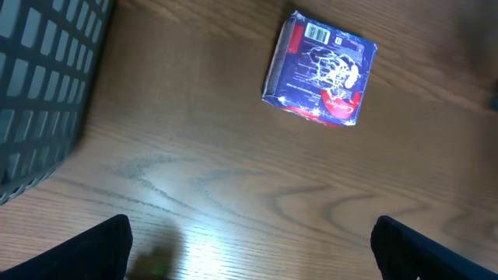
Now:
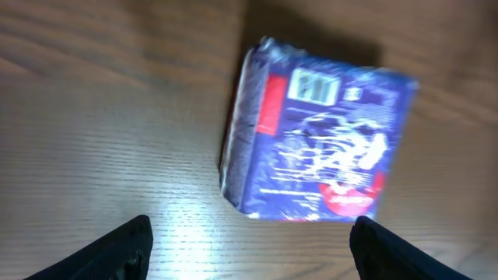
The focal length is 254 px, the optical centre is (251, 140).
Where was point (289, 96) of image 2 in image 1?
[305, 35]
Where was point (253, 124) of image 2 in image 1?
[285, 49]
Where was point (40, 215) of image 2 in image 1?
[163, 95]
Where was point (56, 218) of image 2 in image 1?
[170, 99]
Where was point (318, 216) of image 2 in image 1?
[319, 111]
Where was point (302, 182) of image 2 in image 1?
[310, 85]
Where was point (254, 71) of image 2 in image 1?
[287, 27]
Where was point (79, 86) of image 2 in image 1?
[199, 31]
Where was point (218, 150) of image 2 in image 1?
[263, 78]
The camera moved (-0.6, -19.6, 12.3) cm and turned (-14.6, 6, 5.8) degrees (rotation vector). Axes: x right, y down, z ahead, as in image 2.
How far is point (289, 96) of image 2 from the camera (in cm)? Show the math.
Match in image 1: (305, 35)
Lens distortion: small
With the camera's turn undone = (305, 35) rotated by (14.6, -6, -5.8) degrees = (268, -54)
Parallax in y = -54 - 96 = -150 px
Pixels from centre = -54 - 140 = -194 px
Depth = (focal length * move down - pixels from centre * move ahead) / parallax = (254 * (-19.6) - (-194) * 12.3) / (-150) = (-4978.4 - (-2386.2)) / (-150) = -2592.2 / (-150) = 17.3 cm
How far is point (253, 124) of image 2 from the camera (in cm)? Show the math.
Match in image 1: (285, 49)
Lens distortion: small
With the camera's turn undone = (285, 49) rotated by (14.6, -6, -5.8) degrees = (247, -34)
Parallax in y = -34 - 124 = -158 px
Pixels from centre = -34 - 140 = -174 px
Depth = (focal length * move down - pixels from centre * move ahead) / parallax = (254 * (-19.6) - (-174) * 12.3) / (-158) = (-4978.4 - (-2140.2)) / (-158) = -2838.2 / (-158) = 18.0 cm
